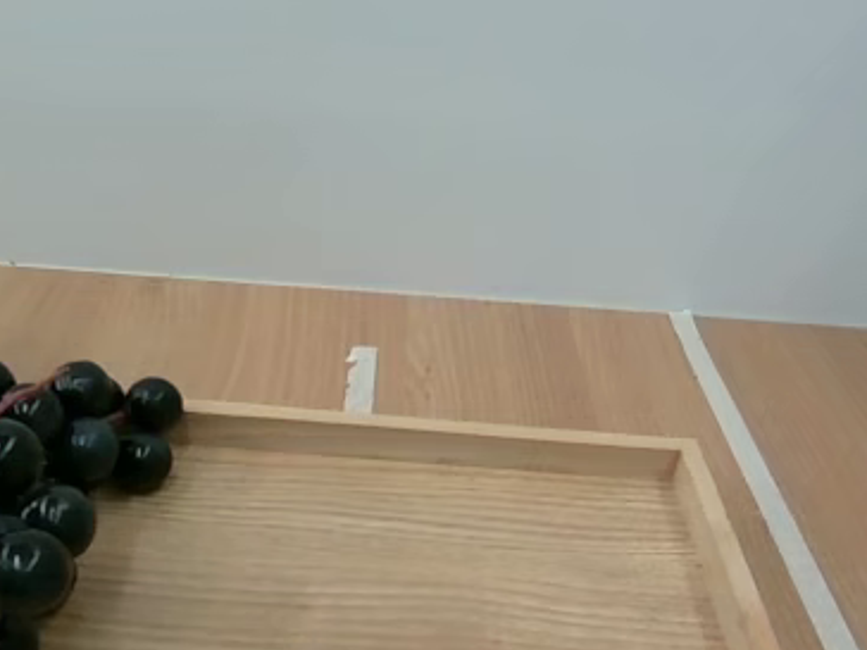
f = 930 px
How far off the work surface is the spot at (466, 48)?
12.4 cm
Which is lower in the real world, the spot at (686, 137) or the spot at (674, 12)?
the spot at (686, 137)
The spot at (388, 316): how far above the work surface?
0.0 cm
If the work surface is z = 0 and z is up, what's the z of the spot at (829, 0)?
15.7 cm
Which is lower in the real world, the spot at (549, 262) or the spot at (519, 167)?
the spot at (549, 262)
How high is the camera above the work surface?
21.8 cm
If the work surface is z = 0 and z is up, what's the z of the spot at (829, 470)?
0.0 cm
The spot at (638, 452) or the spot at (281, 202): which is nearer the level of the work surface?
the spot at (638, 452)
